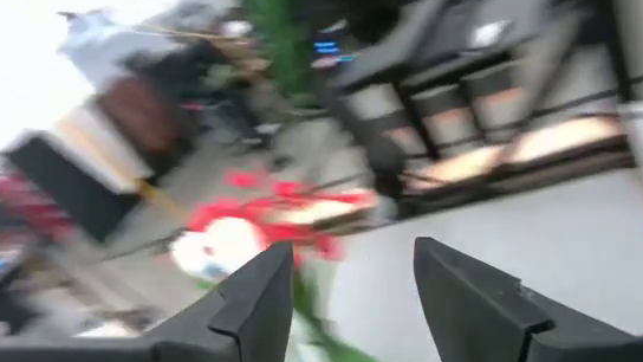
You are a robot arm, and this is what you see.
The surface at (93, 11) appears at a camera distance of 3898 millimeters.
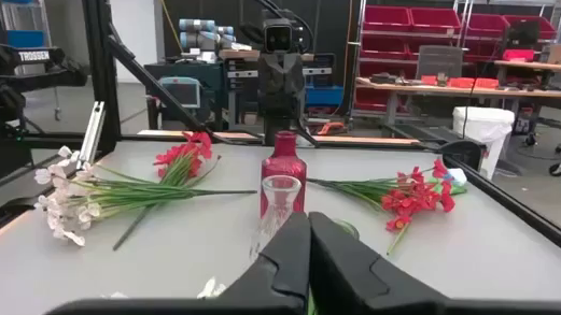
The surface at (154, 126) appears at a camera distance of 2826 millimeters.
